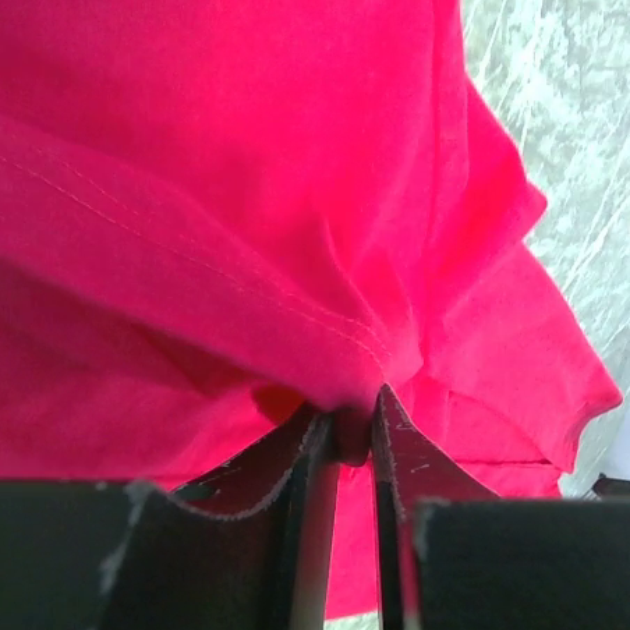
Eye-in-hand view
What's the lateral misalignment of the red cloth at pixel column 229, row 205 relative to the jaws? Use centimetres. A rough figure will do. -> 4 centimetres left, approximately.
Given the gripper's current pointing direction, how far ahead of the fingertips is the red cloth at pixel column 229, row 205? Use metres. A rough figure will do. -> Estimated 0.05 metres.
